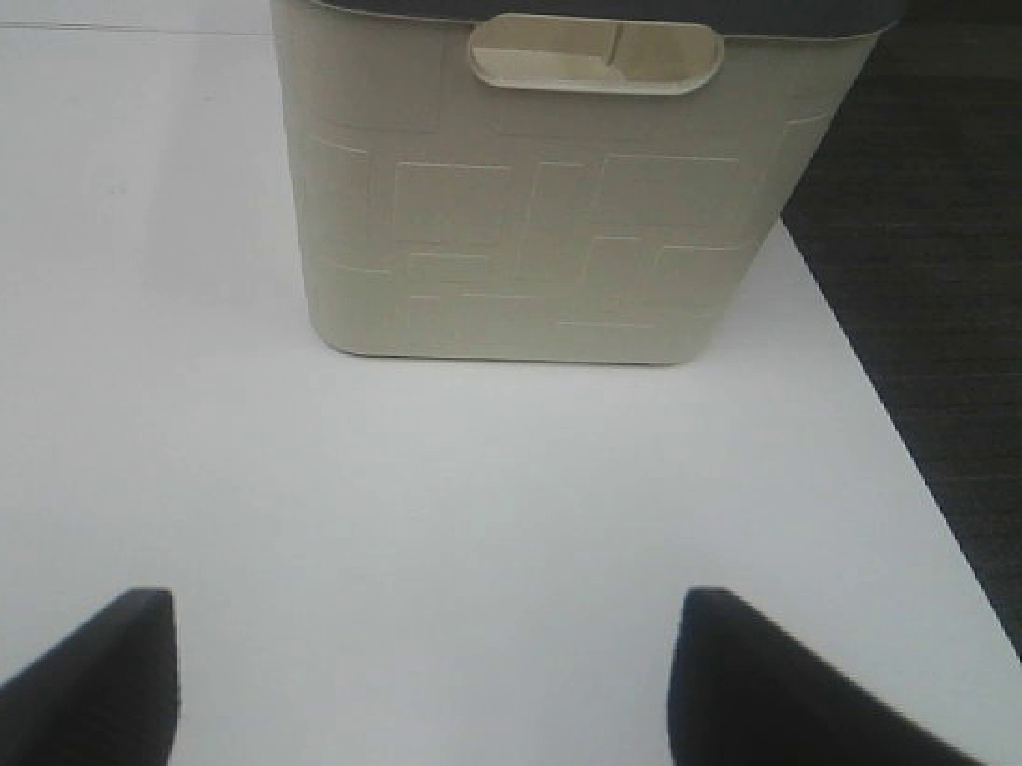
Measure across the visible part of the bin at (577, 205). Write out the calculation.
True span ≈ 18.4 cm
Opposite edges: (291, 182), (797, 182)
Span in pixels = 797 − 291 = 506 px
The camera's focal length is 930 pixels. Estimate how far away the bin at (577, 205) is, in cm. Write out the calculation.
Distance from the camera = focal length × true span / span in pixels = 930 × 18.4 / 506 = 33.8 cm
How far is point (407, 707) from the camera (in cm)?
32.1
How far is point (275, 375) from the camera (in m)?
0.416
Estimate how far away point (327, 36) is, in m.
0.283
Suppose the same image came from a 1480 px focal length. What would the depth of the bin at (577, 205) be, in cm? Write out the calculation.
Distance from the camera = focal length × true span / span in pixels = 1480 × 18.4 / 506 = 53.8 cm
